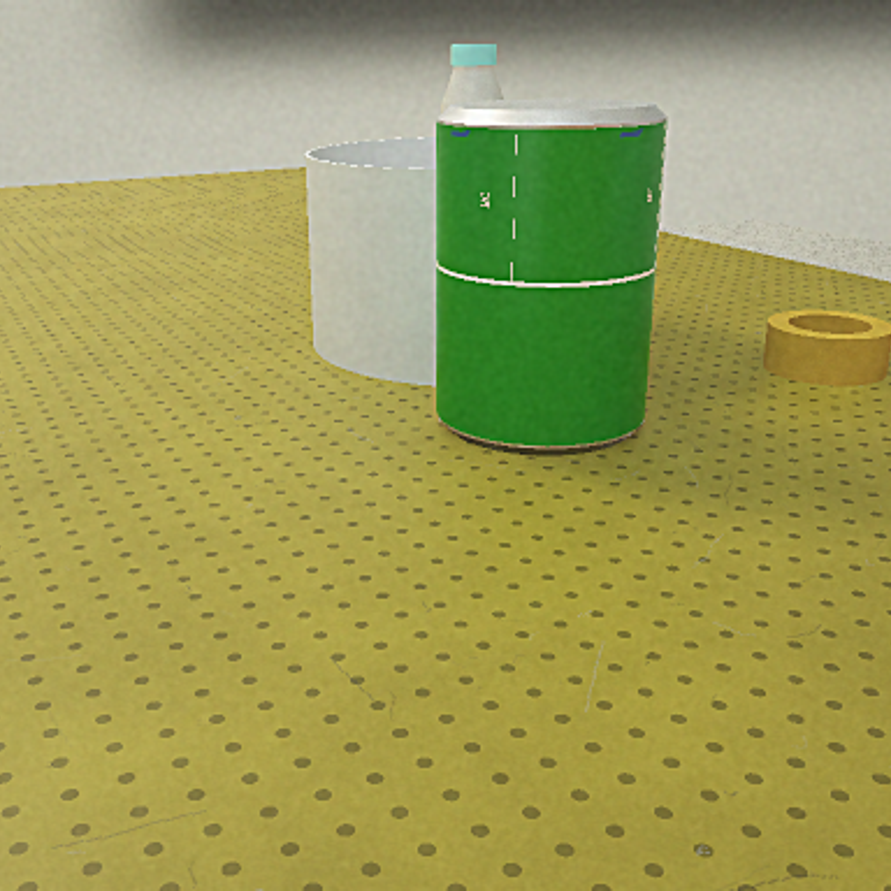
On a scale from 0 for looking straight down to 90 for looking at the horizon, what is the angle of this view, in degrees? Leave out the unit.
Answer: 69
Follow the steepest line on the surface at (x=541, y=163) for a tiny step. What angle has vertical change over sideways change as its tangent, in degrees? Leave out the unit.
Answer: 90
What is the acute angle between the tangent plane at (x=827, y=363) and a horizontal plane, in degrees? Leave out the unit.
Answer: 90
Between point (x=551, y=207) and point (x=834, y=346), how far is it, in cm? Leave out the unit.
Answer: 16.0
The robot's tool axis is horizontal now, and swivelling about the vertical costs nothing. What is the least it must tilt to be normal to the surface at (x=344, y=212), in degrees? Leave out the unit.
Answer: 0
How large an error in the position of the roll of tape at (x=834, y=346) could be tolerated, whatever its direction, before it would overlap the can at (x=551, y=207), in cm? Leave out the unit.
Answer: 8.0
